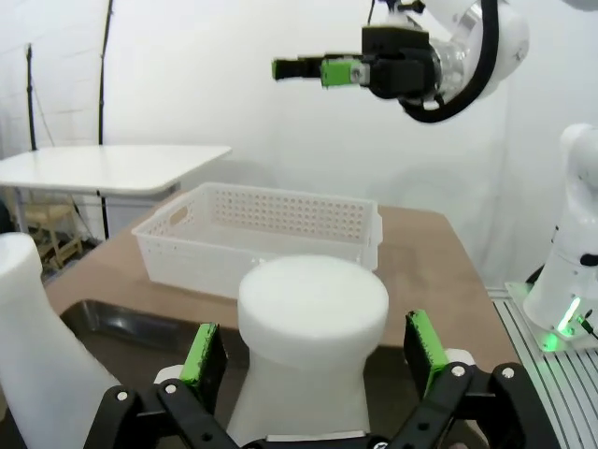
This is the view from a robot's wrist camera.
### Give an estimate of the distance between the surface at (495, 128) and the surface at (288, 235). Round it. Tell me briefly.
Just about 1.2 meters.

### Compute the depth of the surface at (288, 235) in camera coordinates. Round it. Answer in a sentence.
I'd estimate 0.6 meters.

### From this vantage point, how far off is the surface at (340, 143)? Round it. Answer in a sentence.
The camera is 1.3 meters from the surface at (340, 143).

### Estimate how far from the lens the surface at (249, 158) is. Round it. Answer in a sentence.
That's 1.4 meters.

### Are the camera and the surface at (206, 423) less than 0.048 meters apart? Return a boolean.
false

